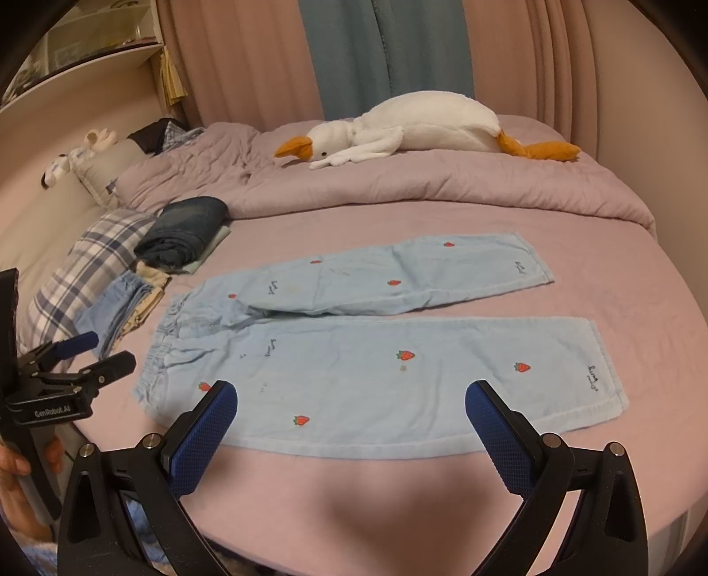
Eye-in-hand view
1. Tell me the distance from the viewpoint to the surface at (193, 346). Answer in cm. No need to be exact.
37
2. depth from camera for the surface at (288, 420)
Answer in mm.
272
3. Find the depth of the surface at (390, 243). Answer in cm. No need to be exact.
47
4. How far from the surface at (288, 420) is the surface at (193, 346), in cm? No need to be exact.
21
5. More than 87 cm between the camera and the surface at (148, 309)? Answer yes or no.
No.
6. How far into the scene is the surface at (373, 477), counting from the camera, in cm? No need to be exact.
22
